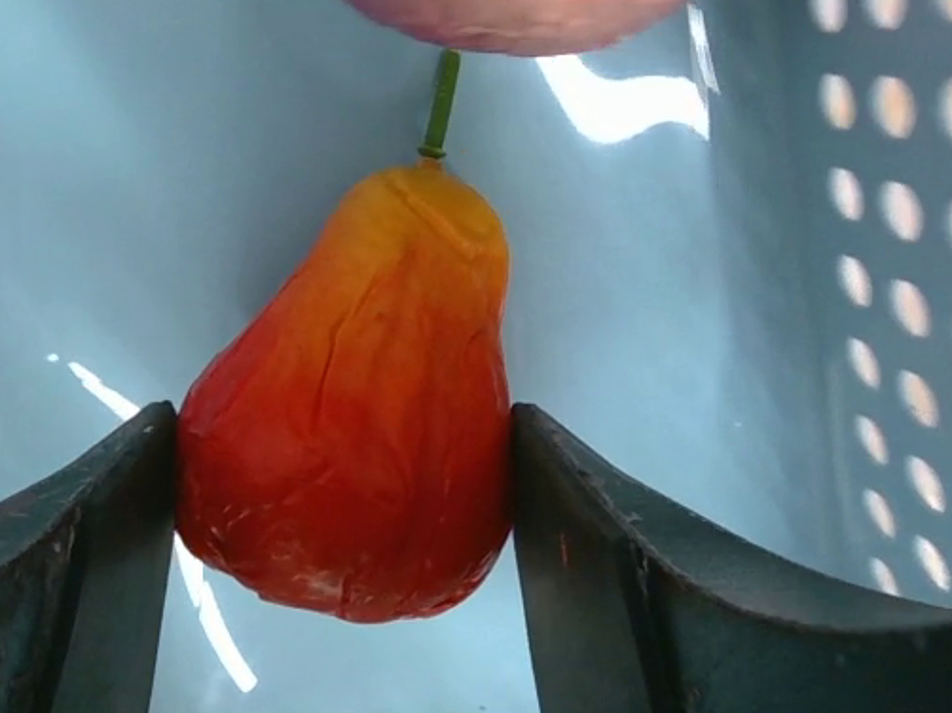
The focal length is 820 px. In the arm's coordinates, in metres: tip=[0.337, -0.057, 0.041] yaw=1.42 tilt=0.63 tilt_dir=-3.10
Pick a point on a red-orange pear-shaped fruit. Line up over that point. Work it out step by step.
Red-orange pear-shaped fruit: at (344, 414)
Where the gripper would land: (348, 423)
Offset right in the image ~ 0.003 m
Offset up in the image ~ 0.013 m
Image right, in the arm's axes = (cos(yaw), sin(yaw)) = (cos(1.42), sin(1.42)) = (0.150, 0.989)
Image up, in the arm's axes = (-sin(yaw), cos(yaw)) = (-0.989, 0.150)
Move = offset right * image right + offset up * image up = 0.003 * (0.150, 0.989) + 0.013 * (-0.989, 0.150) = (-0.012, 0.005) m
Goal = tip + move = (0.337, -0.057) + (-0.012, 0.005) = (0.325, -0.052) m
Distance to move = sqrt((-0.012)**2 + 0.005**2) = 0.013 m
Lined up before moving (within 0.02 m)? 0.013 < 0.02, so yes
